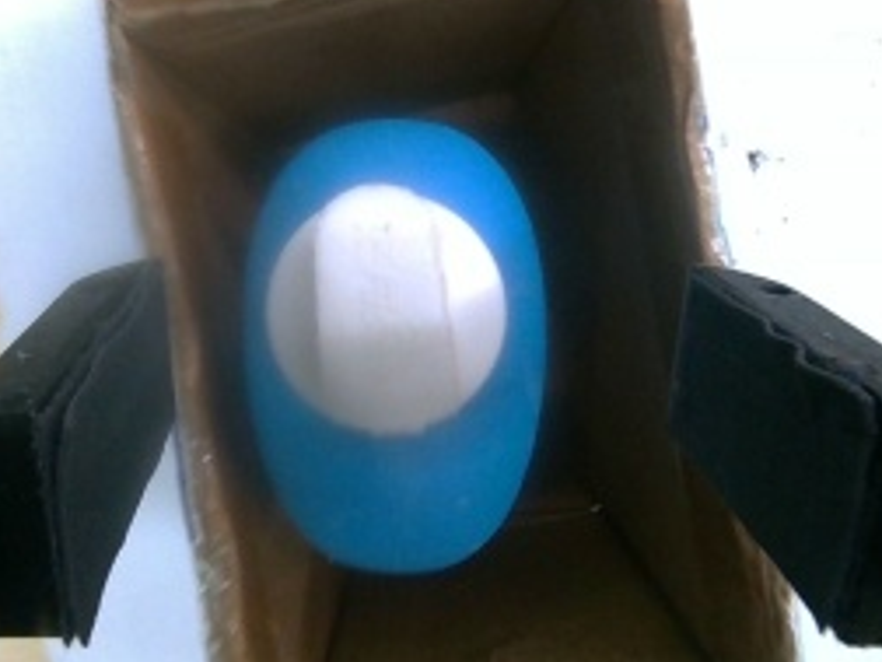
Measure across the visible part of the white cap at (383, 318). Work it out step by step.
Real size ≈ 3.9 cm
Opposite edges: (333, 419), (439, 206)
Apparent size = √((439 - 333)² + (419 - 206)²) = 238 px
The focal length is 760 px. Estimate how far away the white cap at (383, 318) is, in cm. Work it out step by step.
Distance = focal length × real size / apparent size = 760 × 3.9 / 238 = 12.5 cm
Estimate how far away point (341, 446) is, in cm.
12.8
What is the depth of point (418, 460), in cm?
12.7
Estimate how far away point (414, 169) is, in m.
0.131
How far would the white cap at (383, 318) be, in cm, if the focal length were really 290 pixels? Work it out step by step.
Distance = focal length × real size / apparent size = 290 × 3.9 / 238 = 4.8 cm
